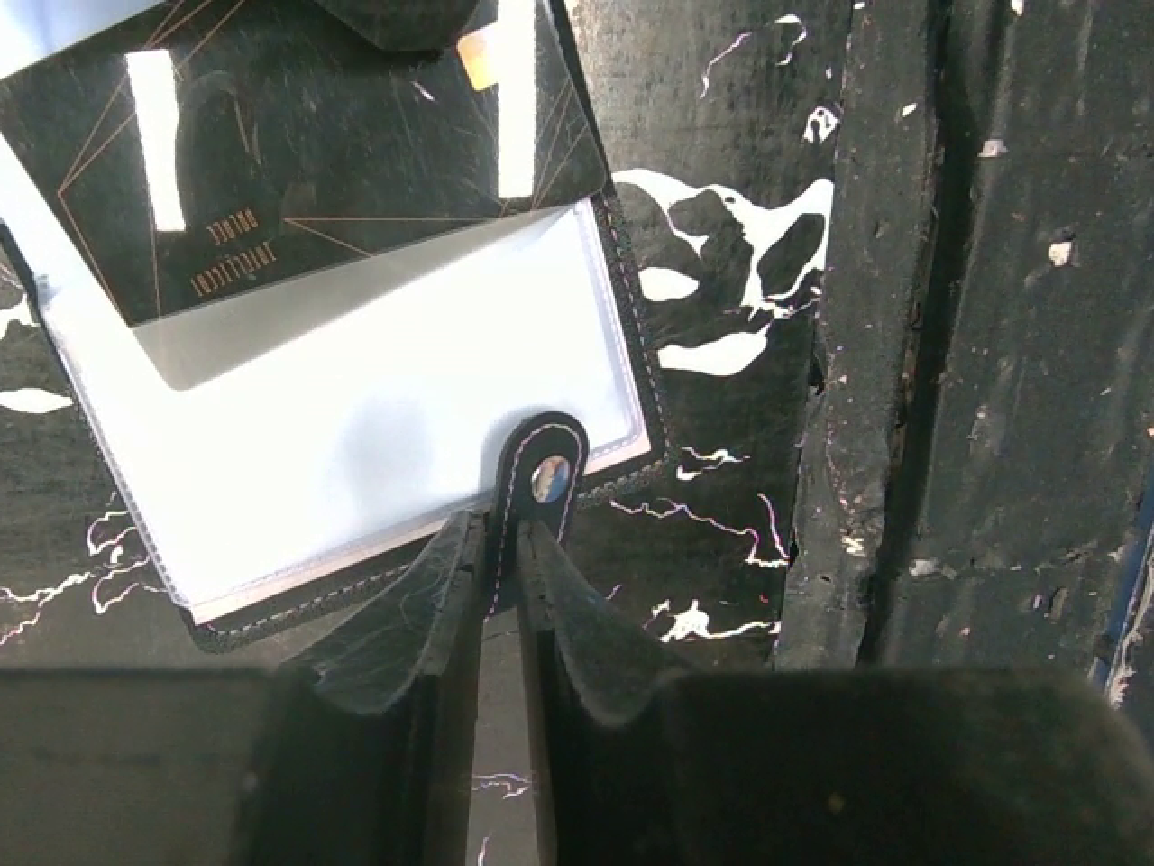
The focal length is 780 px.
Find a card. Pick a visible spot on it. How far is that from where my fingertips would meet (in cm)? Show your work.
Where the fingertips would meet: at (496, 533), depth ≈ 14.9 cm
Card: at (249, 152), depth ≈ 12.5 cm
Ahead = object depth − fingertip depth = 12.5 − 14.9 = -2.4 cm
Right of the fingertips ≈ -3.9 cm
Down from the fingertips ≈ -6.4 cm
Total distance = √(ahead² + right² + down²) = √((-2.4)² + (-3.9)² + (-6.4)²) = 7.9 cm
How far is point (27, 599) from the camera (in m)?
0.154
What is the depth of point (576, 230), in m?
0.141
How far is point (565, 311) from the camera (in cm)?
14.6
